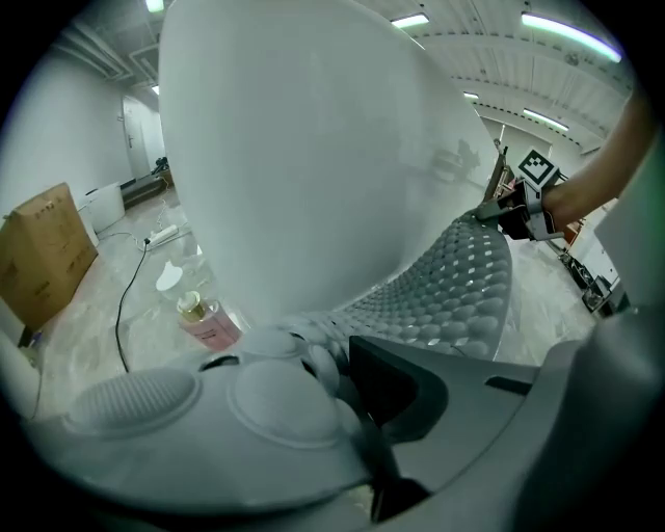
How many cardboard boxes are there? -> One.
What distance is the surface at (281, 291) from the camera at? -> ~0.293 meters
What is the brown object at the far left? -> It is a cardboard box.
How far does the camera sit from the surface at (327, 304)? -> ~0.403 meters
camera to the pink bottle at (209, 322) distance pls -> ~0.193 meters
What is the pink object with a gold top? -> It is a bottle of pink liquid.
